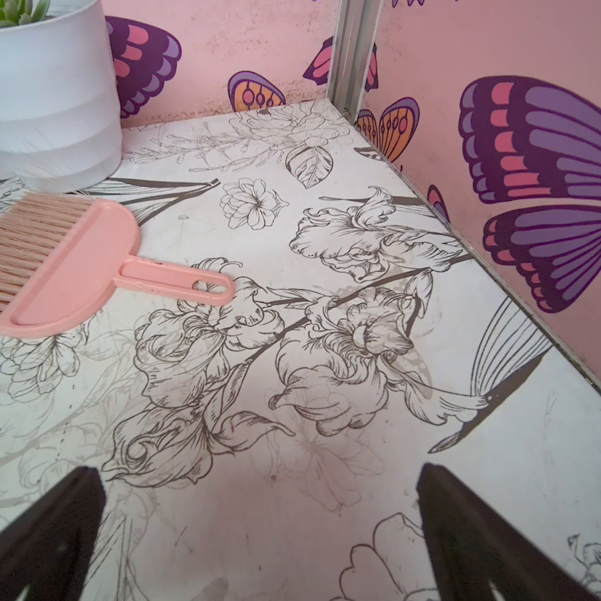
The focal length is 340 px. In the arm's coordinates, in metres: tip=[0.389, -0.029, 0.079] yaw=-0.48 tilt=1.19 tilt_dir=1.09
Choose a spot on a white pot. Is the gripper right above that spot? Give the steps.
White pot: at (28, 80)
Spot straight below the gripper: (258, 534)
Error right in the image ≈ -0.151 m
Error up in the image ≈ 0.214 m
Image right, in the arm's axes = (cos(yaw), sin(yaw)) = (cos(-0.48), sin(-0.48)) = (0.887, -0.462)
Image up, in the arm's axes = (-sin(yaw), cos(yaw)) = (0.462, 0.887)
Move = error right × image right + error up × image up = -0.151 × (0.887, -0.462) + 0.214 × (0.462, 0.887) = (-0.035, 0.260) m
Goal = tip + move = (0.389, -0.029) + (-0.035, 0.260) = (0.354, 0.231) m
Distance to move = √((-0.035)² + 0.260²) = 0.262 m
Lined up (within 0.02 m)? 0.262 ≥ 0.02, so no
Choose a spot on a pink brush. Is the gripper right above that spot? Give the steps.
Pink brush: at (44, 268)
Spot straight below the gripper: (258, 534)
Error right in the image ≈ -0.144 m
Error up in the image ≈ 0.137 m
Image right, in the arm's axes = (cos(yaw), sin(yaw)) = (cos(-0.48), sin(-0.48)) = (0.887, -0.462)
Image up, in the arm's axes = (-sin(yaw), cos(yaw)) = (0.462, 0.887)
Move = error right × image right + error up × image up = -0.144 × (0.887, -0.462) + 0.137 × (0.462, 0.887) = (-0.064, 0.188) m
Goal = tip + move = (0.389, -0.029) + (-0.064, 0.188) = (0.325, 0.159) m
Distance to move = √((-0.064)² + 0.188²) = 0.199 m
Lined up (within 0.02 m)? 0.199 ≥ 0.02, so no
